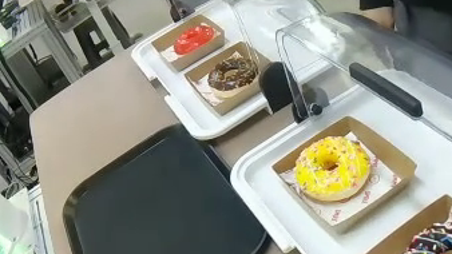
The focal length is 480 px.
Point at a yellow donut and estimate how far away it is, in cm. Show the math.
Position in the image: (332, 169)
Opposite edges: (296, 169), (371, 169)
Size in pixels = 371 - 296 = 75 px
Physical size ≈ 9.3 cm
Depth = focal length × physical size / size in pixels = 480 × 9.3 / 75 = 59.5 cm
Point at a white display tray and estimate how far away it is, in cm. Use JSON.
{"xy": [448, 170], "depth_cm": 57.0}
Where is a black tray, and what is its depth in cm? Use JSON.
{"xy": [159, 226], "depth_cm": 65.9}
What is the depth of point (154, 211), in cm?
68.5
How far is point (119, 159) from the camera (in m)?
0.787
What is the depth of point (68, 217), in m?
0.731
